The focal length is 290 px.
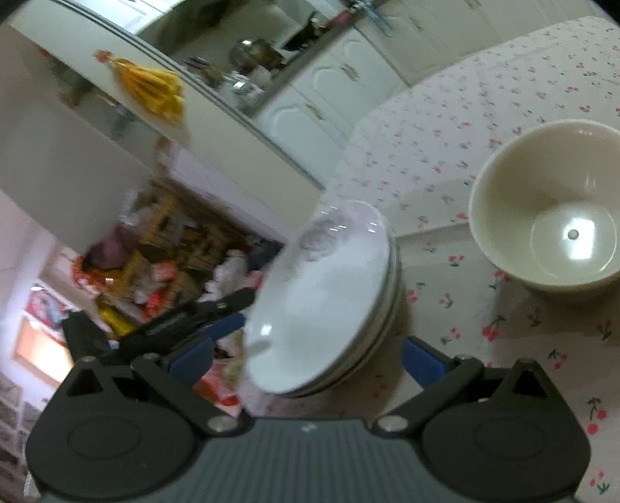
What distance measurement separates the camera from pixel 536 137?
0.12m

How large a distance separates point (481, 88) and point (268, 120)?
1.04m

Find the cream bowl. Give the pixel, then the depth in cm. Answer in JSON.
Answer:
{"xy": [550, 217], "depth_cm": 13.6}

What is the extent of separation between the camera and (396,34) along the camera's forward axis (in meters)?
1.22

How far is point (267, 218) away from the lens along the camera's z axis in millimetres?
1008

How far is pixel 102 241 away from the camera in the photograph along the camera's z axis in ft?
3.73

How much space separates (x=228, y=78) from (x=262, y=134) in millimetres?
376

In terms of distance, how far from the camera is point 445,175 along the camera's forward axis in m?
0.24

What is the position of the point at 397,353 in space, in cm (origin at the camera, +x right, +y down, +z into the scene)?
(5.9, 5.6, 18.6)

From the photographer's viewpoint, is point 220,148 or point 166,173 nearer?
point 220,148

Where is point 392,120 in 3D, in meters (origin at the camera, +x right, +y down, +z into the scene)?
(0.128, -0.236, 0.400)

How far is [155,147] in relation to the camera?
3.999ft

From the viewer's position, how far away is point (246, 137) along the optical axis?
86.6 centimetres

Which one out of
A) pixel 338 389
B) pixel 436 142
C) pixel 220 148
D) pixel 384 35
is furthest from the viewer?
pixel 384 35

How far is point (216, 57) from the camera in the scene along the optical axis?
1.33 meters

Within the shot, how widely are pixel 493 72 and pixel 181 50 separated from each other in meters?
1.76

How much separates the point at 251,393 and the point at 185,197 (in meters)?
1.21

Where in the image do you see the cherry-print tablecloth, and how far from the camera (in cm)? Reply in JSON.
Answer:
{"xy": [446, 128], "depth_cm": 28.4}

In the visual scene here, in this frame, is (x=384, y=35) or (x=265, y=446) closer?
(x=265, y=446)
